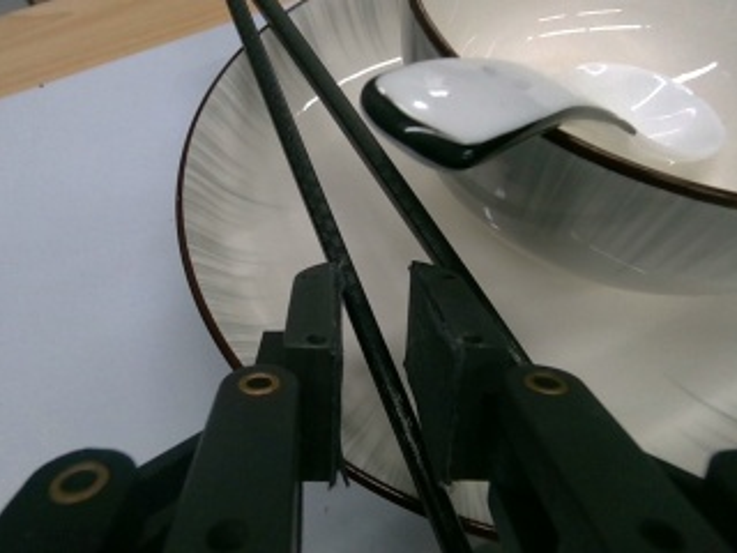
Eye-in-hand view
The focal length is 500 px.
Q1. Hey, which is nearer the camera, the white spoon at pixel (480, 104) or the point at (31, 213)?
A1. white spoon at pixel (480, 104)

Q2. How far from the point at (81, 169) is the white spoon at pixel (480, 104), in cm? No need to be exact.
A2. 16

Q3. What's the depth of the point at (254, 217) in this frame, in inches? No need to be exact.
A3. 6

